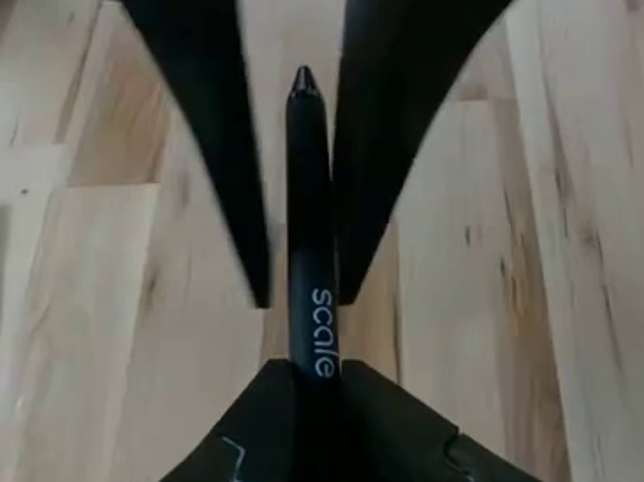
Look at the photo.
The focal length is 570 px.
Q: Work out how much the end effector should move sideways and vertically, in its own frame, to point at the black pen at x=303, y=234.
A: 0.6 cm left / 2.8 cm up.
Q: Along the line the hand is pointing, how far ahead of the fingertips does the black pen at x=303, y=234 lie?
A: 1.0 cm.
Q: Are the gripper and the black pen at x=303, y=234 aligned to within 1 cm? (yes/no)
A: No.
